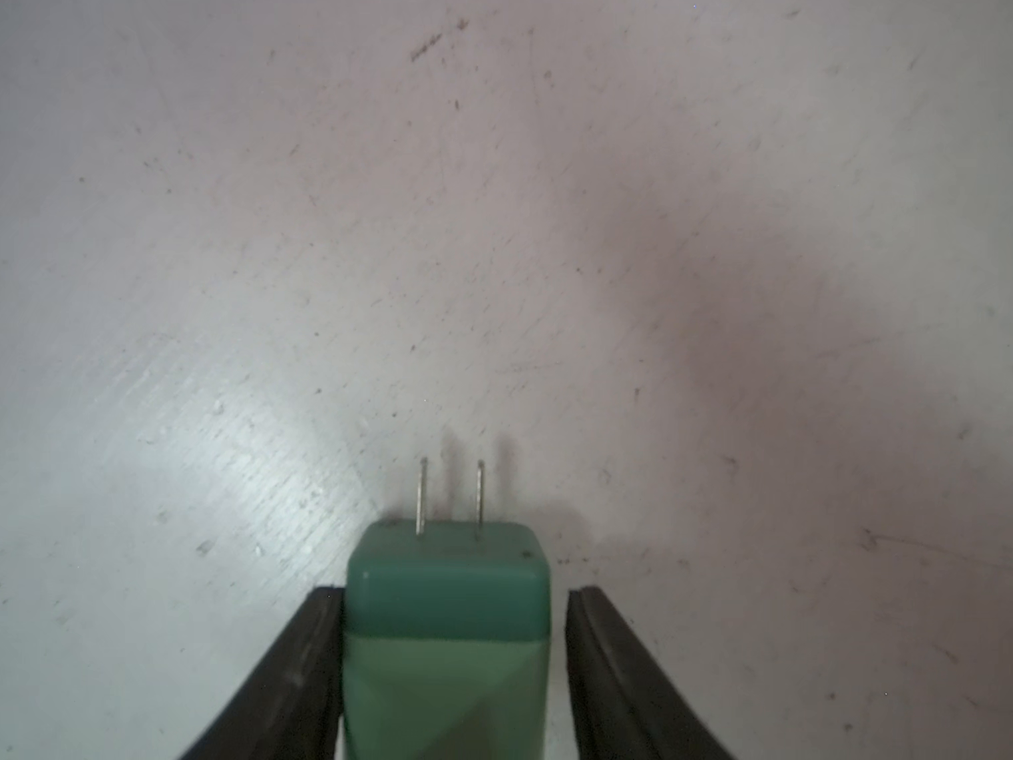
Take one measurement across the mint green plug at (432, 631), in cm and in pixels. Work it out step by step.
Actual span ≈ 3.7 cm
Edge pixels: (343, 631), (550, 631)
Apparent span = 550 - 343 = 207 px
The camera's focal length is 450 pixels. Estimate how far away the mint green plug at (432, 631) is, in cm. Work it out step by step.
Distance from the camera = focal length · actual span / apparent span = 450 · 3.7 / 207 = 8.0 cm
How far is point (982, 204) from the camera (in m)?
0.118
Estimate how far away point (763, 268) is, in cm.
11.6
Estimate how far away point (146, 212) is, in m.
0.112
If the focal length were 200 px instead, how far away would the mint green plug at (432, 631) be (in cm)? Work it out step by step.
Distance from the camera = focal length · actual span / apparent span = 200 · 3.7 / 207 = 3.6 cm
